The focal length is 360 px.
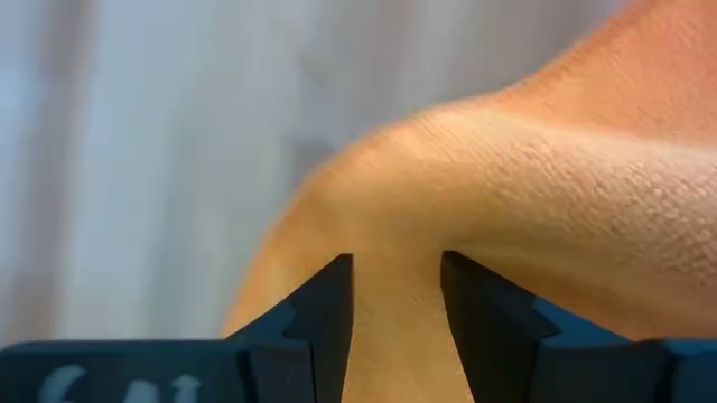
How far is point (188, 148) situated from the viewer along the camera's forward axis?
5.34 inches

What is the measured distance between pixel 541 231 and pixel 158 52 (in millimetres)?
145

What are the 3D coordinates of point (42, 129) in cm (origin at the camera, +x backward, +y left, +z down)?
(-15.3, 13.6, -3.3)

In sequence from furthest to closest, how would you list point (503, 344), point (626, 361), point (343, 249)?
point (343, 249) → point (503, 344) → point (626, 361)

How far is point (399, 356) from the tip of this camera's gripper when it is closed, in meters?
0.028

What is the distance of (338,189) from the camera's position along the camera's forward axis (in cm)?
10.3

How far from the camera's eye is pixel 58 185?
6.02 inches

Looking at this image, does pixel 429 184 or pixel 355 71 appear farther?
pixel 355 71

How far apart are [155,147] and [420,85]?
0.337 ft

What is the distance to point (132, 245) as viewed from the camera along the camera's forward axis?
145 mm

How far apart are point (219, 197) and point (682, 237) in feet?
0.446

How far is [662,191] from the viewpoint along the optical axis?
3.14 inches

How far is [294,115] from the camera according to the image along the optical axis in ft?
0.408

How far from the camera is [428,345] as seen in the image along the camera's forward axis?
109mm

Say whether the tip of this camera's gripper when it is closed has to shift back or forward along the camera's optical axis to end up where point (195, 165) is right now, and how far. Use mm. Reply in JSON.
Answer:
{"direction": "forward", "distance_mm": 26}

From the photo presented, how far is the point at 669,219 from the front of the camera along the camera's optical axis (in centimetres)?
8.0

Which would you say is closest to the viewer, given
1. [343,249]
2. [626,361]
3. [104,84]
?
[626,361]

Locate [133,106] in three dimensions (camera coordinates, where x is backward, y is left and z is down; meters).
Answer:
(-0.140, 0.089, -0.039)

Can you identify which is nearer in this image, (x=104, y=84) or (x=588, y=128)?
(x=588, y=128)

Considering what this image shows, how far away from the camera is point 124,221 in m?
0.145

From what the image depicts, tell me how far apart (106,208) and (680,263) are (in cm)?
18.9

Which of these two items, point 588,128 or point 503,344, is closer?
point 503,344

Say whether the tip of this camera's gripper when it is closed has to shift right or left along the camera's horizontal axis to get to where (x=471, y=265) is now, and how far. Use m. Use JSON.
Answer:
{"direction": "right", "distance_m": 0.018}

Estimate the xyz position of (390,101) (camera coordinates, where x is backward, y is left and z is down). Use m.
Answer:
(-0.116, -0.009, -0.033)

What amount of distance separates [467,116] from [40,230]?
18.3 cm

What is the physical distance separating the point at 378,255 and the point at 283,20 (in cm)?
8.5

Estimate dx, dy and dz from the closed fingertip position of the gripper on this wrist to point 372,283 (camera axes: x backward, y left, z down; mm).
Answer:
(0, 7, 5)
